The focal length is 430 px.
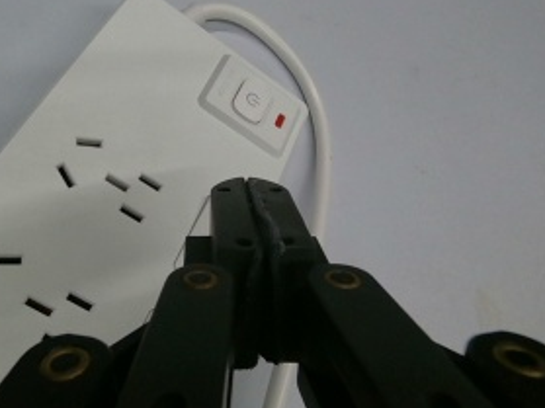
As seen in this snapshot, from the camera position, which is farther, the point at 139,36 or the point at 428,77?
the point at 428,77

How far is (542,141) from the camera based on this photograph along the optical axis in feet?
1.07

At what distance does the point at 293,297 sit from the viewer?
0.08m

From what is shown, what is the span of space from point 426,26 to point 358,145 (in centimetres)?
12.2

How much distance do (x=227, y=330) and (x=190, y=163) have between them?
9.6 cm

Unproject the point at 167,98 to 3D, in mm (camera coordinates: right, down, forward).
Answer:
(-38, -38, 151)

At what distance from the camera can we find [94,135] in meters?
0.13

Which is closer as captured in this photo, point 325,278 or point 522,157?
point 325,278

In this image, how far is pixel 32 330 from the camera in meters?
0.11

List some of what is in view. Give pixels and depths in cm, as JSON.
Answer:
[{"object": "switch", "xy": [251, 102], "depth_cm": 16.7}]

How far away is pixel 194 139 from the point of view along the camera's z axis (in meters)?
0.15

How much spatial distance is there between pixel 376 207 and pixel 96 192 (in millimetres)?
144

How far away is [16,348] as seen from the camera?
4.15 inches

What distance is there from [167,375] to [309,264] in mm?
36

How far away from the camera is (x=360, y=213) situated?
0.714 ft

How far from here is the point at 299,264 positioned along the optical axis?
0.08 m

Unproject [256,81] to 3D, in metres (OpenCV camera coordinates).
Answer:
(-0.007, -0.049, 0.172)

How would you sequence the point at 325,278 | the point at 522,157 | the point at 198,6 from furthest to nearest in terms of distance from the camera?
the point at 522,157, the point at 198,6, the point at 325,278
